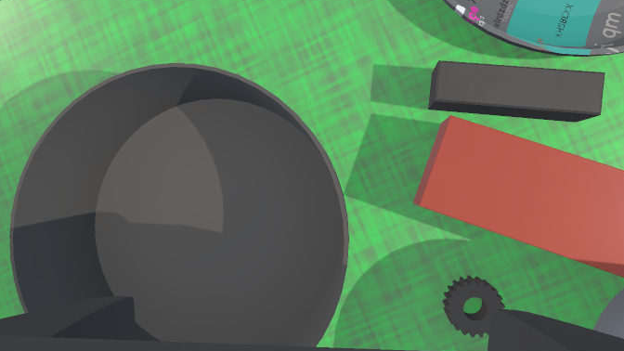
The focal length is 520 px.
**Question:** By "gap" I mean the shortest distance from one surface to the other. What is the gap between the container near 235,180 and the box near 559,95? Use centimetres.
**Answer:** Roughly 4.9 centimetres

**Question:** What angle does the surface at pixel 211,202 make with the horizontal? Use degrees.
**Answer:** Roughly 0°

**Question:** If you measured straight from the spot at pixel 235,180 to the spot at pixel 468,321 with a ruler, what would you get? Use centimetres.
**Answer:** Roughly 12.1 centimetres

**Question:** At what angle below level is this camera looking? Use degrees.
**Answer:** Roughly 83°

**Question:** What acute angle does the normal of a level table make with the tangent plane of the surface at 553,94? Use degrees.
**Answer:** Roughly 90°

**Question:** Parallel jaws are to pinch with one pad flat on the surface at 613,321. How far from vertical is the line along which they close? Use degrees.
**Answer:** Roughly 90°

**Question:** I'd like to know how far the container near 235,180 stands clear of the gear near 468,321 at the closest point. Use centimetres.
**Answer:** Roughly 4.6 centimetres

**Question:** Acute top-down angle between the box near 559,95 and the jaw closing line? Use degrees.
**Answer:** Roughly 5°

